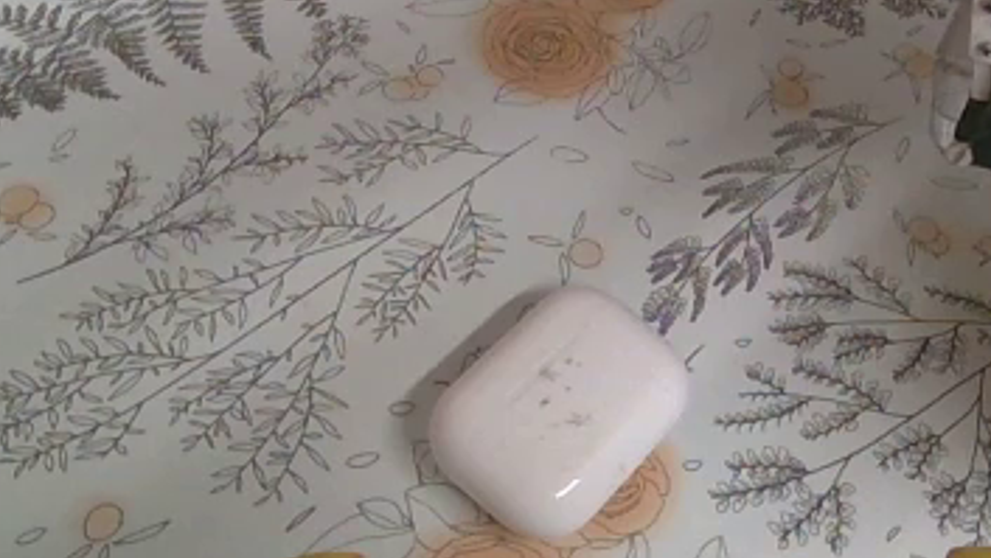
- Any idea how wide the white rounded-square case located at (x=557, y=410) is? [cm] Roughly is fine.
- Close to 6 cm.
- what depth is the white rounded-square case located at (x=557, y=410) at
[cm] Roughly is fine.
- I'd say 25 cm.
